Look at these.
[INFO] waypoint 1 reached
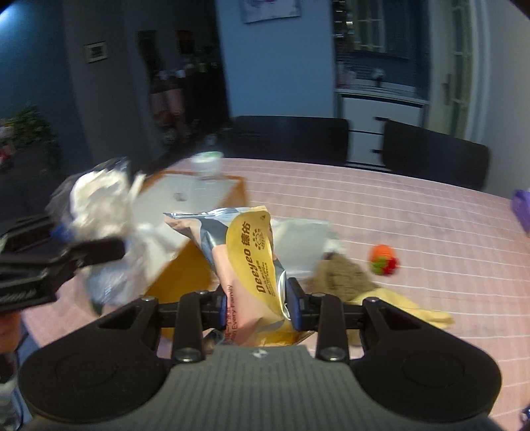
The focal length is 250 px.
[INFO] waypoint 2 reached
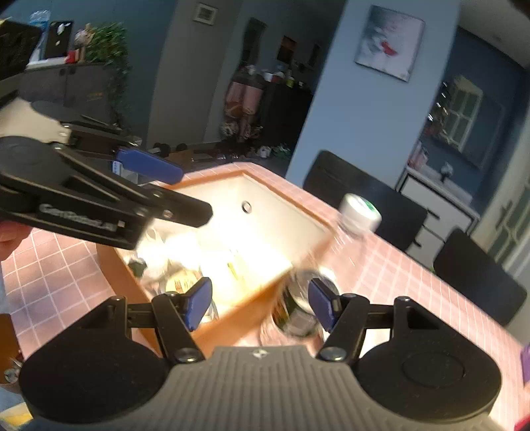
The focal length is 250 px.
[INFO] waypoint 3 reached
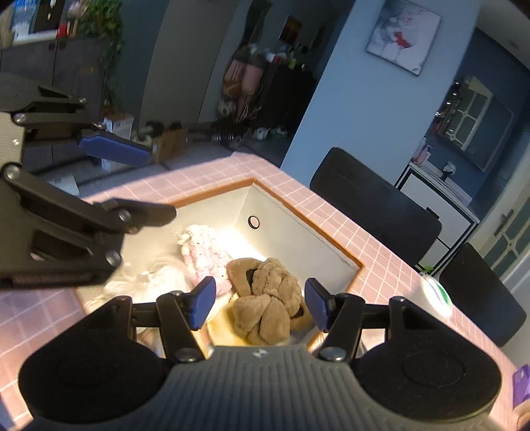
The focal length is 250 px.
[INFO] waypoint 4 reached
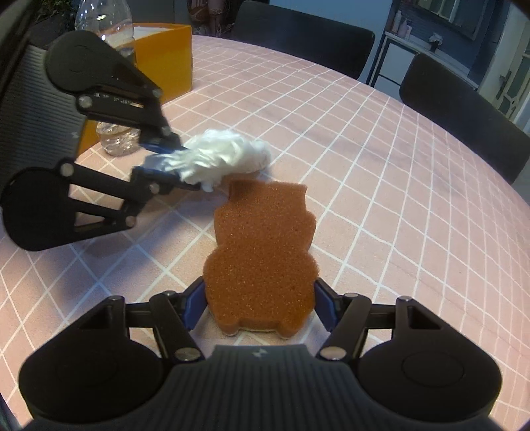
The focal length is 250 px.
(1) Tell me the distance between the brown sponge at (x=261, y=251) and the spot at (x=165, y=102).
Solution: around 0.3 m
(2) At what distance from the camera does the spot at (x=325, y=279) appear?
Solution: around 0.2 m
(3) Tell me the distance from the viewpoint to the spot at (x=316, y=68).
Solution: around 0.5 m
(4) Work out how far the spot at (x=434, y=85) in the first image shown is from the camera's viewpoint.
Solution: around 1.3 m
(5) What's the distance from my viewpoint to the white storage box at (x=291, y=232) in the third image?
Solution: around 0.4 m
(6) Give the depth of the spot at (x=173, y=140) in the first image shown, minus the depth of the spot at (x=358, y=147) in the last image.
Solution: 2.5 m
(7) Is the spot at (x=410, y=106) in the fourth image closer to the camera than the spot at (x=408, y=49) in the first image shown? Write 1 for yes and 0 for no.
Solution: 1
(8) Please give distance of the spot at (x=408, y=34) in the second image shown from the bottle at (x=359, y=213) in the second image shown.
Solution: around 2.0 m
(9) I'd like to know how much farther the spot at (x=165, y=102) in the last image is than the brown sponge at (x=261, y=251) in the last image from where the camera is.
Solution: around 0.2 m
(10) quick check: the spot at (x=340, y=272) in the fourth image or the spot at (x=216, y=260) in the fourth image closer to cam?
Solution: the spot at (x=216, y=260) in the fourth image
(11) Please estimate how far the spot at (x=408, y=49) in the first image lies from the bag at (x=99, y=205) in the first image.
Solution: around 2.6 m
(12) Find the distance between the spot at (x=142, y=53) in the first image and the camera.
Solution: around 2.1 m
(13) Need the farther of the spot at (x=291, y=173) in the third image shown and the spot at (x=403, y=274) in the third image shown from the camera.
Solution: the spot at (x=291, y=173) in the third image shown
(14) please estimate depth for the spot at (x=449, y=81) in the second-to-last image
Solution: around 1.1 m
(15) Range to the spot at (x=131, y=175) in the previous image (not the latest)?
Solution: around 1.6 m
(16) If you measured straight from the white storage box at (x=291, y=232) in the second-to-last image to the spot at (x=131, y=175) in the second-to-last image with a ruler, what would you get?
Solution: around 1.6 m
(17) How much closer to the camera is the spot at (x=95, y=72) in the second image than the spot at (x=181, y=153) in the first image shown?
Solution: 1.7 m
